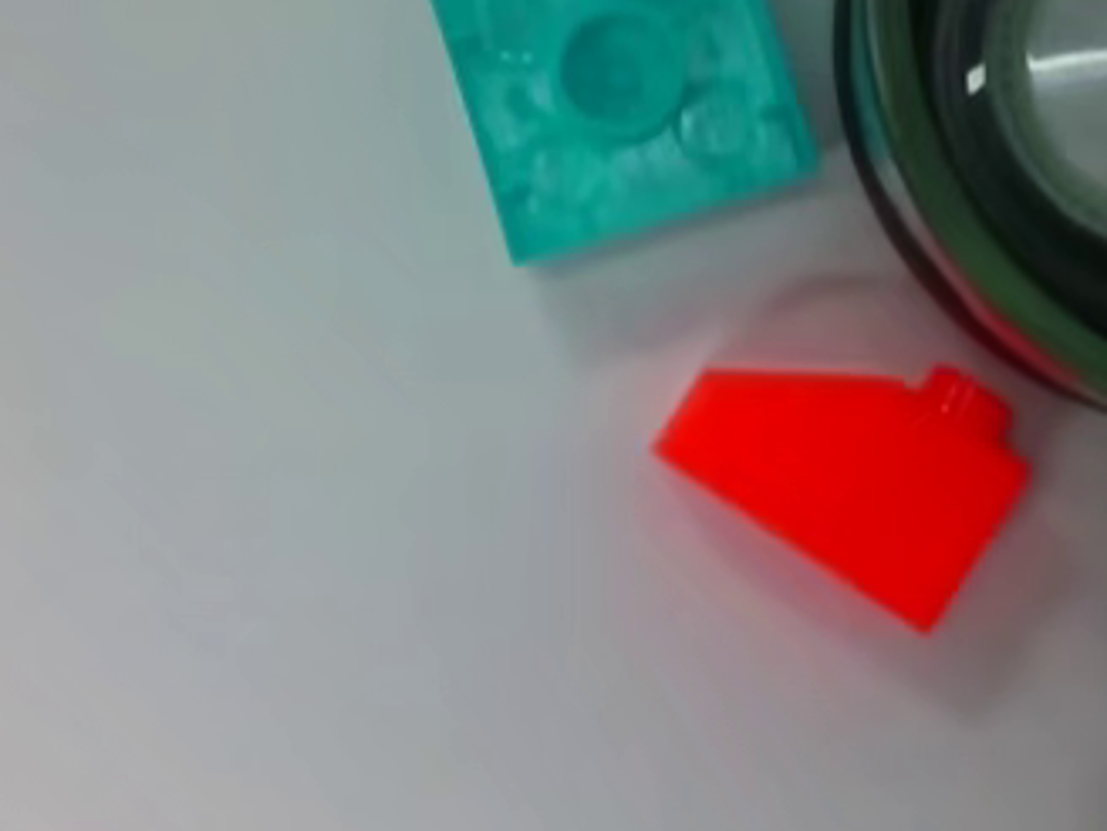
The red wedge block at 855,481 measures 2.0 cm across.
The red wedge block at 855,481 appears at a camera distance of 20.4 cm.
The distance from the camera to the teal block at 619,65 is 20.9 cm.
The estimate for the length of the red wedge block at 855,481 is 3.0 cm.
